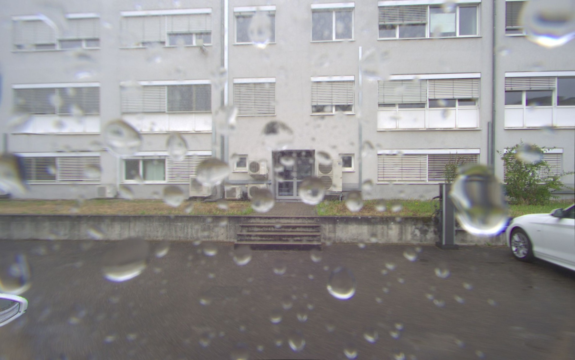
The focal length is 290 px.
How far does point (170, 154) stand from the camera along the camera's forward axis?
13.4m

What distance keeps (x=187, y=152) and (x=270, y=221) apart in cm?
749

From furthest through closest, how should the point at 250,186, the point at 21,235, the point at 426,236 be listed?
1. the point at 250,186
2. the point at 21,235
3. the point at 426,236

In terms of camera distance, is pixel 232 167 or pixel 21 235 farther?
pixel 232 167

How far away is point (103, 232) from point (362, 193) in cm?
953

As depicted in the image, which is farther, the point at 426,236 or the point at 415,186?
the point at 415,186

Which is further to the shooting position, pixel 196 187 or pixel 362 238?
pixel 196 187

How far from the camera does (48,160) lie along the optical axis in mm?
16550

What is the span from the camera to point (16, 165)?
1394cm

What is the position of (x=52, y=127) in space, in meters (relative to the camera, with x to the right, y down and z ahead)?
(-11.11, -2.64, 13.89)

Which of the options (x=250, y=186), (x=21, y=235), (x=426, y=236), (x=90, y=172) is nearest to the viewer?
(x=426, y=236)

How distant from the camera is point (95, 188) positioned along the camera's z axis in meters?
13.6

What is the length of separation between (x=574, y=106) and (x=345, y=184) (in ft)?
40.2

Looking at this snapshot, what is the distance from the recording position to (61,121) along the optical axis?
13852mm

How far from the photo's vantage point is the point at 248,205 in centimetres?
1036

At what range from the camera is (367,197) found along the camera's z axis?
12676 millimetres

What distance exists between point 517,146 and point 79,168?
18.0 metres

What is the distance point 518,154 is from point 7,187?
21397 millimetres

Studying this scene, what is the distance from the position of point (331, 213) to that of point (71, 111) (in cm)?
1715

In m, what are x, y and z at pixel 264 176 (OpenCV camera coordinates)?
(-1.01, -0.36, 12.98)

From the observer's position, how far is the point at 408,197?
41.2 feet

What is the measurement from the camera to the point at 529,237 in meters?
5.57

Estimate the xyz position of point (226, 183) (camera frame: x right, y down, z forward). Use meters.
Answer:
(-2.71, -0.08, 13.06)
